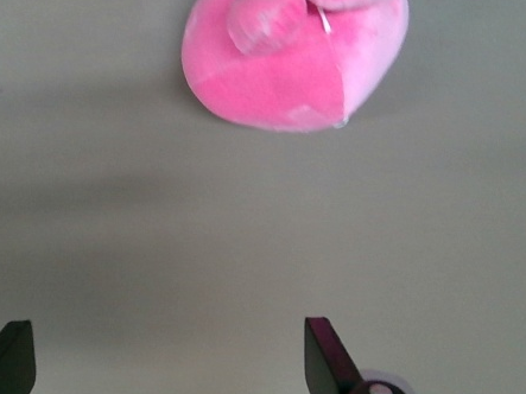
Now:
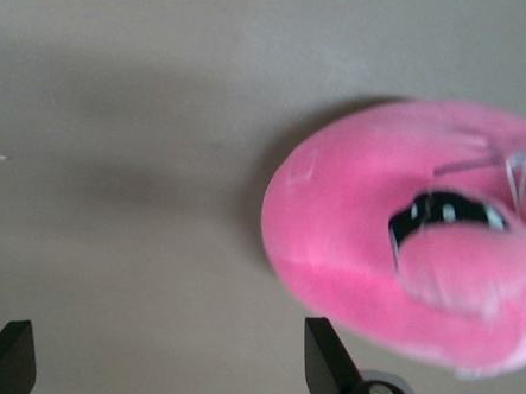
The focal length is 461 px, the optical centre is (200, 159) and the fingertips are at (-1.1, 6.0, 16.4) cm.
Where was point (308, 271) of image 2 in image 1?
[210, 82]
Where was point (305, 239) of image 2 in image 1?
[201, 61]
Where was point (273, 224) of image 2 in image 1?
[185, 65]
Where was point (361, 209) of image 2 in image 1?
[221, 21]
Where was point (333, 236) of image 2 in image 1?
[213, 50]
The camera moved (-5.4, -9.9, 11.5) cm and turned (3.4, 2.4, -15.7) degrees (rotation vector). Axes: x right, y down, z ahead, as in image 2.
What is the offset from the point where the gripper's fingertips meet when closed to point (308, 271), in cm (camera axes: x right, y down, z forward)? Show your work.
In image 1: (210, 82)
Lens distortion: small
With the camera's turn undone = (210, 82) rotated by (-3.4, -2.4, 15.7) degrees = (207, 112)
Parallax in y = 112 - 271 = -159 px
Pixels from centre = 112 - 159 = -47 px
Depth = (focal length * move down - pixels from centre * move ahead) / parallax = (461 * (-9.9) - (-47) * 11.5) / (-159) = (-4563.9 - (-540.5)) / (-159) = -4023.4 / (-159) = 25.3 cm
Right of the camera = (x - centre x) * depth / focal length = (308 - 200) * 25.3 / 461 = 5.9 cm
Down from the camera = (y - centre y) * depth / focal length = (271 - 159) * 25.3 / 461 = 6.1 cm
Offset = (right, down, depth) - fingertips = (5.9, 6.1, 25.3) - (-1.1, 6.0, 16.4) = (7.0, 0.1, 8.9) cm
Between the fingers? no
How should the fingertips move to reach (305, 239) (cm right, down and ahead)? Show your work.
In image 1: (201, 61)
Lens distortion: small
With the camera's turn undone = (201, 61) rotated by (-3.4, -2.4, 15.7) degrees = (205, 90)
Parallax in y = 90 - 239 = -149 px
Pixels from centre = 90 - 159 = -69 px
Depth = (focal length * move down - pixels from centre * move ahead) / parallax = (461 * (-9.9) - (-69) * 11.5) / (-149) = (-4563.9 - (-793.5)) / (-149) = -3770.4 / (-149) = 25.3 cm
Right of the camera = (x - centre x) * depth / focal length = (305 - 200) * 25.3 / 461 = 5.8 cm
Down from the camera = (y - centre y) * depth / focal length = (239 - 159) * 25.3 / 461 = 4.4 cm
Offset = (right, down, depth) - fingertips = (5.8, 4.4, 25.3) - (-1.1, 6.0, 16.4) = (6.9, -1.6, 8.9) cm
Between the fingers? no
